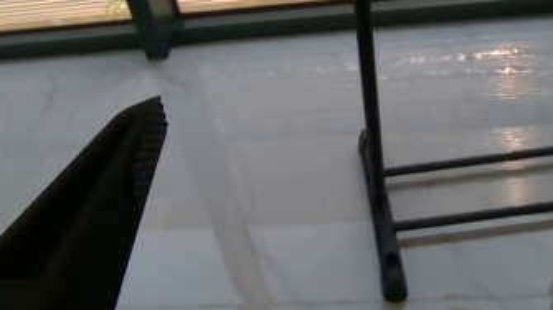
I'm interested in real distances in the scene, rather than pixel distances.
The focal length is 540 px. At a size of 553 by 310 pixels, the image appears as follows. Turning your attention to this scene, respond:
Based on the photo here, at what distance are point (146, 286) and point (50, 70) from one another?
2.068 feet

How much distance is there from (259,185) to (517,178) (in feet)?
1.13

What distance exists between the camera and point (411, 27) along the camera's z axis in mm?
1013

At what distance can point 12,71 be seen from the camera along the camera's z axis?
113.3 cm

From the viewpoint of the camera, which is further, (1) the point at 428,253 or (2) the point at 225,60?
(2) the point at 225,60

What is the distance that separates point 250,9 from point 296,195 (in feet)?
1.71

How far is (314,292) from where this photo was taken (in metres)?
0.60

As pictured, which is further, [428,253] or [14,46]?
[14,46]

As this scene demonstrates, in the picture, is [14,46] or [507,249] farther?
[14,46]

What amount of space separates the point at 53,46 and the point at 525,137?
0.90m

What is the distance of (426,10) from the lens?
1.00 meters

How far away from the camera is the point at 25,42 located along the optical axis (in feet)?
3.66

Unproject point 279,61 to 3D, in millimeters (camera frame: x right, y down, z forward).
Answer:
(7, -173, 993)

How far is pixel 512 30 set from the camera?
0.94 metres

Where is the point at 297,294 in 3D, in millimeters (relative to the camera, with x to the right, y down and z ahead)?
(25, 154, 605)

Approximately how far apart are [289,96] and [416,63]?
22.7cm

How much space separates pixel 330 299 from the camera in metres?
0.59

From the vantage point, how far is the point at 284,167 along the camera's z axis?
2.491 ft

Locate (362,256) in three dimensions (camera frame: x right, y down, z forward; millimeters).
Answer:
(101, 119, 631)

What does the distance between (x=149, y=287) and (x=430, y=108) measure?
0.47m

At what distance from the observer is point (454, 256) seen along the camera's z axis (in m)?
0.61
